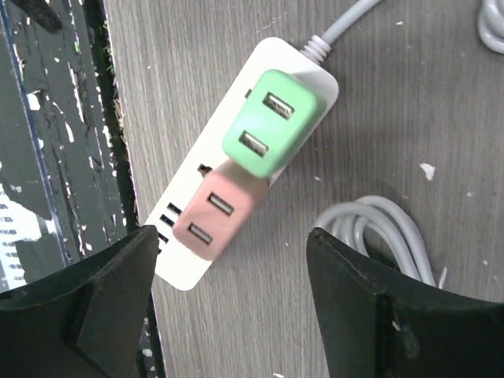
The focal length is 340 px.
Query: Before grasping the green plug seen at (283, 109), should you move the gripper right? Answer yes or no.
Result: Yes.
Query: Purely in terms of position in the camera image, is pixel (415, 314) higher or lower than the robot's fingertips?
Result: Lower.
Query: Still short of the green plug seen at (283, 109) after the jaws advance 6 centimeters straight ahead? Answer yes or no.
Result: No.
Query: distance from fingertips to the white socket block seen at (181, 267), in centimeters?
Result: 8.0 centimeters.
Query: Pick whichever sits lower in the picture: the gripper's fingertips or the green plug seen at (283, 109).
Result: The gripper's fingertips.
